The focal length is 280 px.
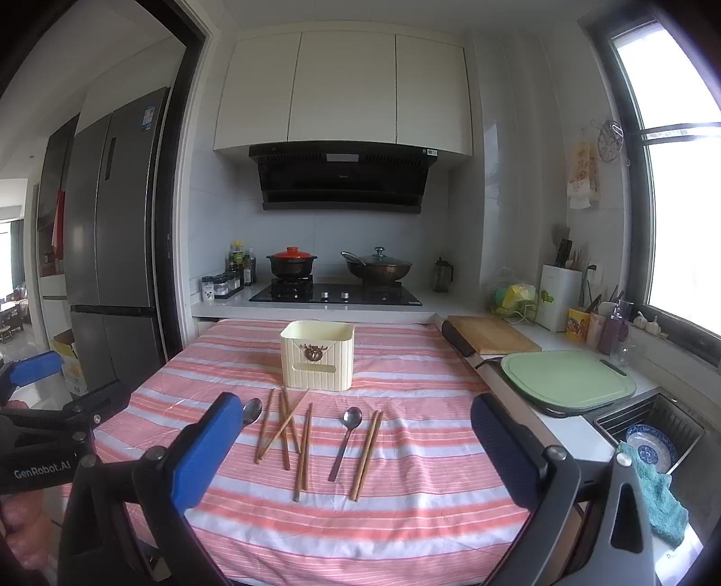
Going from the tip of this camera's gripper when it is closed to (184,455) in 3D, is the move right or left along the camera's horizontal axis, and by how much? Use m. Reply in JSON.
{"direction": "left", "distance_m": 0.057}

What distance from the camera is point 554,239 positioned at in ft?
2.969

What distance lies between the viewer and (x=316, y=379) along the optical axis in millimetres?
594

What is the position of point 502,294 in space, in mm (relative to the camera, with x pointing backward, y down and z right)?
(-989, -67, 581)

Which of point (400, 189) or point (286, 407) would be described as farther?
point (400, 189)

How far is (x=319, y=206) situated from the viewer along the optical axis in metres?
1.425

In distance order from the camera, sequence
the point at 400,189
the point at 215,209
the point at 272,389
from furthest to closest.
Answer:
the point at 400,189, the point at 215,209, the point at 272,389

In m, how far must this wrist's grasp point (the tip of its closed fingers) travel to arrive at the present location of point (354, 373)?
0.562

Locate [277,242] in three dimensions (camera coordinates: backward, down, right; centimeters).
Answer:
(-152.6, -39.8, -45.1)

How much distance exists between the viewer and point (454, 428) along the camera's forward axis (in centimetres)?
47.0

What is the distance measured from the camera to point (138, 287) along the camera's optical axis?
0.935 meters

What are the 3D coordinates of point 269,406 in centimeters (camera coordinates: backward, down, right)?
(-52.3, 19.4, -17.6)

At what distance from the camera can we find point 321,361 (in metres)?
0.581

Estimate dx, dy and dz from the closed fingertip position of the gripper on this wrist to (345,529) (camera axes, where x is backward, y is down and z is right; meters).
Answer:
(-0.133, 0.232, -0.013)

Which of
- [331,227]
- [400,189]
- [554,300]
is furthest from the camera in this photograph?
[331,227]

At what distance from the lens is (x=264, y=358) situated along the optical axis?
28.93 inches

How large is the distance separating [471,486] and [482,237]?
3.348 ft

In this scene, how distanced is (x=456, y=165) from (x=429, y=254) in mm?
546

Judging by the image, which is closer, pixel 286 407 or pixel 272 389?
pixel 286 407

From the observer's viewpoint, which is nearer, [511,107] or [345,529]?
[345,529]

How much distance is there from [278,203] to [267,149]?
0.358 m

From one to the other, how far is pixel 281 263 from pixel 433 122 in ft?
3.230

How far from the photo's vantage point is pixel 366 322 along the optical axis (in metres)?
1.065

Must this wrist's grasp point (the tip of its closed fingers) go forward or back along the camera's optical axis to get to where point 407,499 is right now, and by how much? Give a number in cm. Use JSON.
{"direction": "forward", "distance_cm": 18.4}

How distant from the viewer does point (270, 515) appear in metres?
0.273

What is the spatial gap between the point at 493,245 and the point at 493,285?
0.179 m

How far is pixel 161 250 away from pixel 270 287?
2.015 ft
